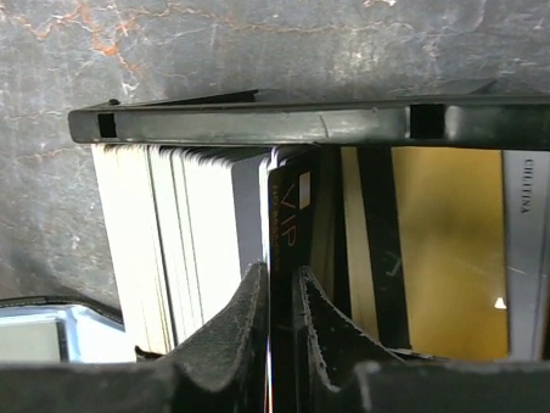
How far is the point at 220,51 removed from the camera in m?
0.20

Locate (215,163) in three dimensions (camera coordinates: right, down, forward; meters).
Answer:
(-0.017, -0.012, 0.138)

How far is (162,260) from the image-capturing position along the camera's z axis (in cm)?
16.5

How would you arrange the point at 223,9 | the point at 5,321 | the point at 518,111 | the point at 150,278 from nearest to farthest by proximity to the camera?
the point at 518,111 → the point at 150,278 → the point at 223,9 → the point at 5,321

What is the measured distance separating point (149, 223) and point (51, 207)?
15.7 cm

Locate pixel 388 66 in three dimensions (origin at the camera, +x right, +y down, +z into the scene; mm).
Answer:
(41, -51, 172)

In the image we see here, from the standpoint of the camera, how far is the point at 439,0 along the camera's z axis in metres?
0.16

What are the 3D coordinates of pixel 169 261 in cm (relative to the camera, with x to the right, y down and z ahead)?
(-3.6, 1.9, 16.3)

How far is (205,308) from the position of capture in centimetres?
16.0

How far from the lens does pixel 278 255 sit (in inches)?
5.35

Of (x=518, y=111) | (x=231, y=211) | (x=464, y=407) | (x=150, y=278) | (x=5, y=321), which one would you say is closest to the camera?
(x=464, y=407)

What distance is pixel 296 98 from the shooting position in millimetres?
193

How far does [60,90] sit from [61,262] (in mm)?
108

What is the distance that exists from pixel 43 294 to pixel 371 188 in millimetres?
255

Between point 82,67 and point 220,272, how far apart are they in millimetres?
154

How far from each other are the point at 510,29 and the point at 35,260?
29.7 cm

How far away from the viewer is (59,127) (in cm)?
26.6

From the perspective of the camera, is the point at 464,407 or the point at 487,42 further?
the point at 487,42

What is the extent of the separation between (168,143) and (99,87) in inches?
4.88

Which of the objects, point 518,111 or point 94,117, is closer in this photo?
point 518,111

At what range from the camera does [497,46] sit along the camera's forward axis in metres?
0.15

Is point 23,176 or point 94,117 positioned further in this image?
point 23,176

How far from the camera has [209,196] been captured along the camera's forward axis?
0.14 meters
